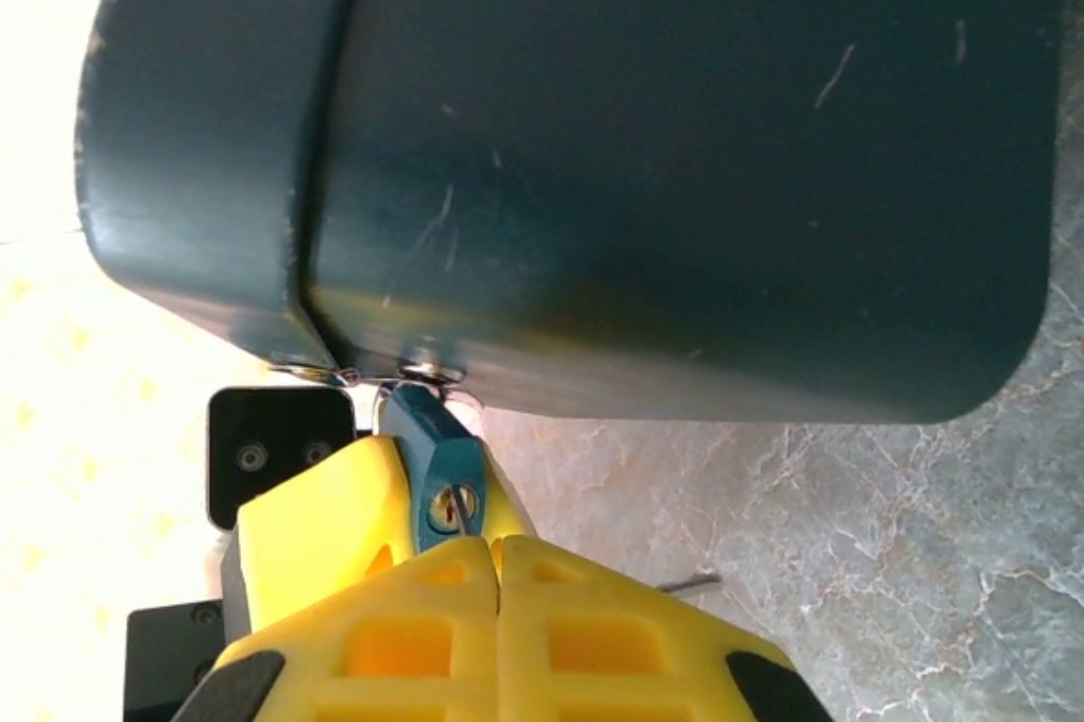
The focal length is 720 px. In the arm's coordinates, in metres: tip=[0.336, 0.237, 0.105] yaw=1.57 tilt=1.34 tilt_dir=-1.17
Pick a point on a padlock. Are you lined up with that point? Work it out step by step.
Padlock: pixel (438, 473)
Spot straight below the gripper: (1071, 422)
Offset right in the image ≈ -0.021 m
Offset up in the image ≈ -0.009 m
Image right, in the arm's axes = (cos(yaw), sin(yaw)) = (cos(1.57), sin(1.57)) = (0.001, 1.000)
Image up, in the arm's axes = (-sin(yaw), cos(yaw)) = (-1.000, 0.001)
Move = offset right · image right + offset up · image up = -0.021 · (0.001, 1.000) + (-0.009) · (-1.000, 0.001) = (0.009, -0.021) m
Target = tip + move = (0.336, 0.237) + (0.009, -0.021) = (0.345, 0.216) m
Length of the move = √(0.009² + (-0.021)²) = 0.023 m
Lined up (within 0.02 m)? 0.023 ≥ 0.02, so no
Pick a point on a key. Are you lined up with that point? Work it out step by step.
Key: pixel (462, 506)
Spot straight below the gripper: (1071, 422)
Offset right in the image ≈ -0.017 m
Offset up in the image ≈ -0.013 m
Image right, in the arm's axes = (cos(yaw), sin(yaw)) = (cos(1.57), sin(1.57)) = (0.001, 1.000)
Image up, in the arm's axes = (-sin(yaw), cos(yaw)) = (-1.000, 0.001)
Move = offset right · image right + offset up · image up = -0.017 · (0.001, 1.000) + (-0.013) · (-1.000, 0.001) = (0.013, -0.017) m
Target = tip + move = (0.336, 0.237) + (0.013, -0.017) = (0.349, 0.220) m
Length of the move = √(0.013² + (-0.017)²) = 0.021 m
Lined up (within 0.02 m)? 0.021 ≥ 0.02, so no
